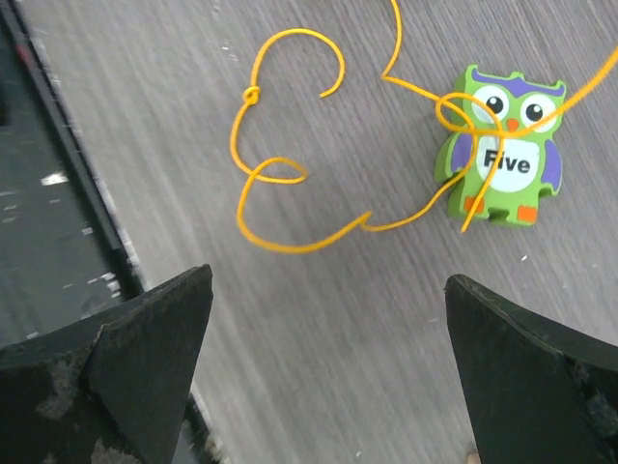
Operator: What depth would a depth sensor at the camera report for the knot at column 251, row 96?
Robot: 20.5 cm.
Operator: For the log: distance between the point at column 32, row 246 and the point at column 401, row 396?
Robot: 18.8 cm.
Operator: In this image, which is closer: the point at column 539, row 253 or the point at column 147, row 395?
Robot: The point at column 147, row 395.
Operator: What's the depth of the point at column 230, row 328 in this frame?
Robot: 20.0 cm.
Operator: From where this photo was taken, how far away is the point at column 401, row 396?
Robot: 19.8 cm.
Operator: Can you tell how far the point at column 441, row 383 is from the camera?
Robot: 19.8 cm.
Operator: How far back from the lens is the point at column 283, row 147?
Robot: 20.4 cm.
